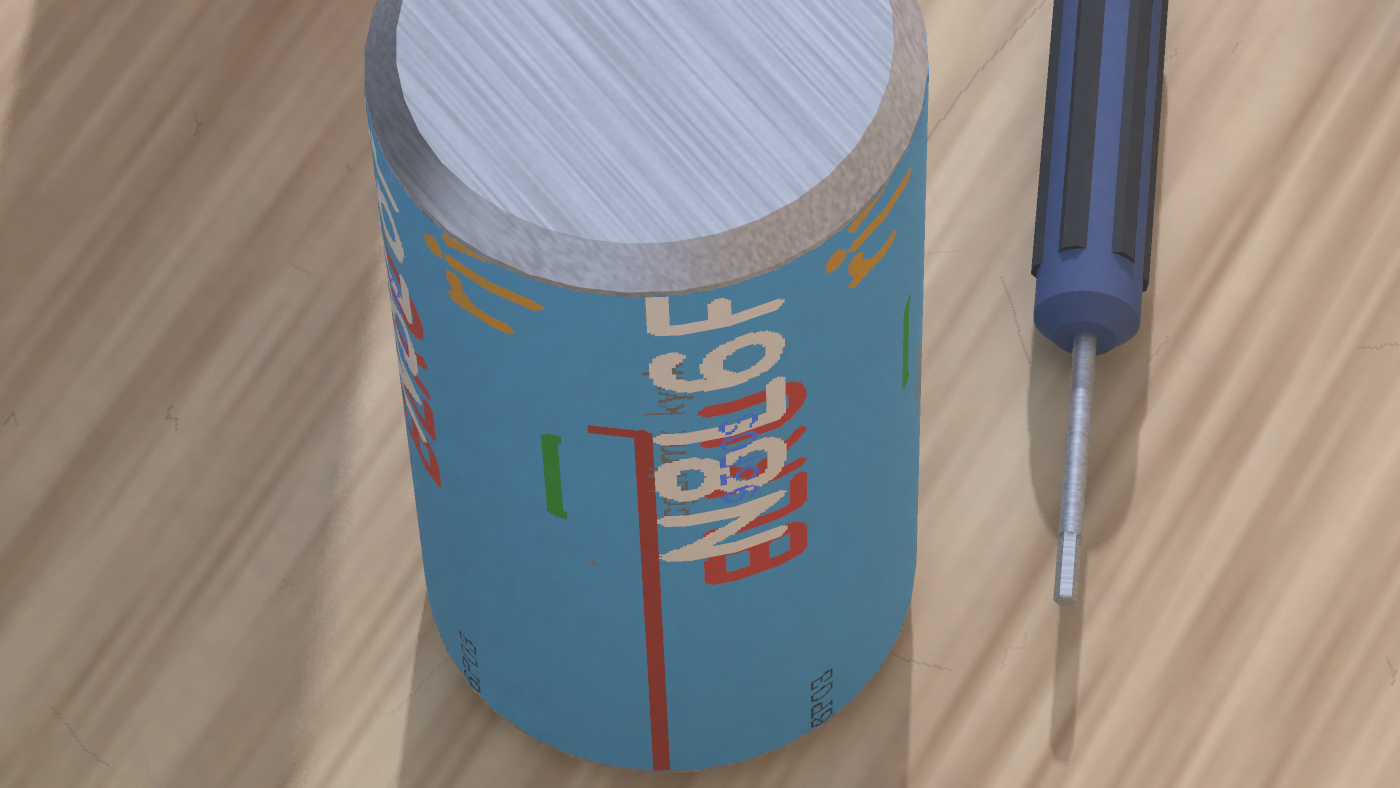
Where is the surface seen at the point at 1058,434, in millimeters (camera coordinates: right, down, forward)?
(49, 6, 740)

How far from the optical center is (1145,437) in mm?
739

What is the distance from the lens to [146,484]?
29.07 inches

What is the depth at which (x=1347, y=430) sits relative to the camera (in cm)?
73.9

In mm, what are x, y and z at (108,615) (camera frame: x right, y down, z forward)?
(-80, 30, 727)

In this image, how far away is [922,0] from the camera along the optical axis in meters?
0.78

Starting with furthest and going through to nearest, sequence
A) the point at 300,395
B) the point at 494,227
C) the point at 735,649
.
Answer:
the point at 300,395 > the point at 735,649 > the point at 494,227

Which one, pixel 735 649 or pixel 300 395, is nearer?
pixel 735 649

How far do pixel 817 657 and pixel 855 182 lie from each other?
3.82 inches

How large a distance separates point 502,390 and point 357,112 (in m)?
0.14

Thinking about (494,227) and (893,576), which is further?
(893,576)

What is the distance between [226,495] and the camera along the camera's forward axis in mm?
737

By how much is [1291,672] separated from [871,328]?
0.11m

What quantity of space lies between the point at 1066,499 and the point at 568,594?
3.29 inches

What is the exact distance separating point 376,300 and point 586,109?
0.14 m

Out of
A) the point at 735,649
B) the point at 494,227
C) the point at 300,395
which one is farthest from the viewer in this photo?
the point at 300,395

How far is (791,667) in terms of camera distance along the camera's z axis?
0.69m

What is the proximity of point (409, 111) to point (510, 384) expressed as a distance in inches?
1.44

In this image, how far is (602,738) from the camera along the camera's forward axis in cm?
70.2

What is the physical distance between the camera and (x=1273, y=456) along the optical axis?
737mm

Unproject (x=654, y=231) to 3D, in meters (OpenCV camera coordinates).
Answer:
(-0.005, -0.018, 0.611)

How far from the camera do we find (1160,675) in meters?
0.72
